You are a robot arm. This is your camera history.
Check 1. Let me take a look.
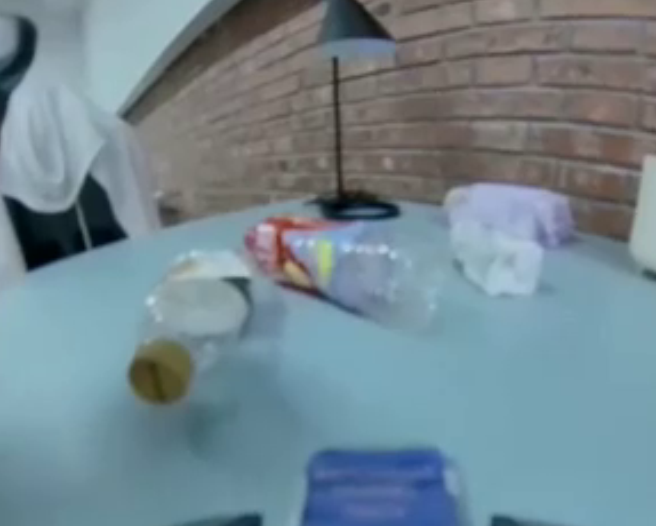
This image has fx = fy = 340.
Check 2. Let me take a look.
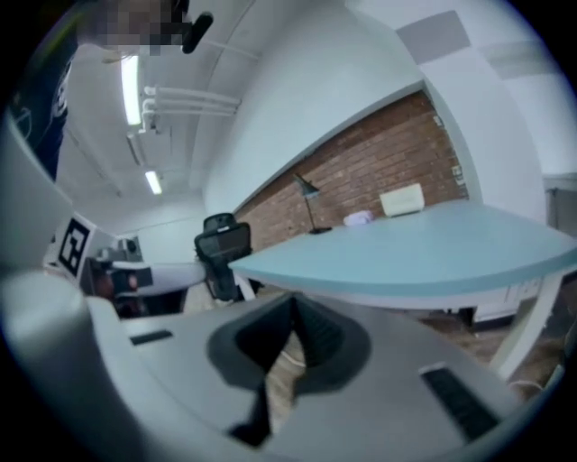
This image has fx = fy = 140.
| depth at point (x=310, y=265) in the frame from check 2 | 351mm |
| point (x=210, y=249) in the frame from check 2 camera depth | 1028mm |
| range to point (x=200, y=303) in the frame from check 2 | 1921mm |
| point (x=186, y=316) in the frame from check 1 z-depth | 187mm |
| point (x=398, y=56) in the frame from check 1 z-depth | 716mm |
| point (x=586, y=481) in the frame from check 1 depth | 92mm |
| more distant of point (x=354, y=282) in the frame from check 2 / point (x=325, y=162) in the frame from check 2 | Point (x=325, y=162) in the frame from check 2 |
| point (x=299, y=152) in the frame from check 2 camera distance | 1014mm |
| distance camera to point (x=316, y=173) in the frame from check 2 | 1103mm |
